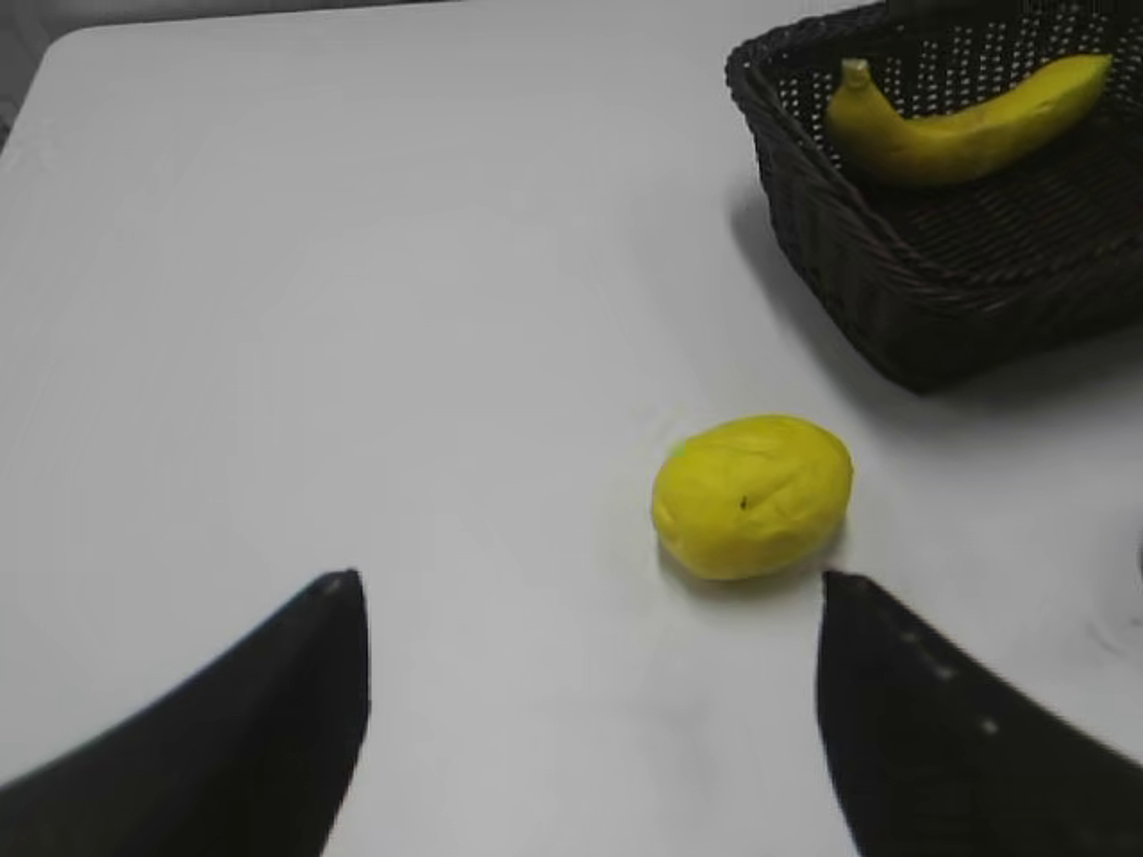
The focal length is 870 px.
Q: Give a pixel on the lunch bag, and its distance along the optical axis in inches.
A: This photo doesn't show any lunch bag.
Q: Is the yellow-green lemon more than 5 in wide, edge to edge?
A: No
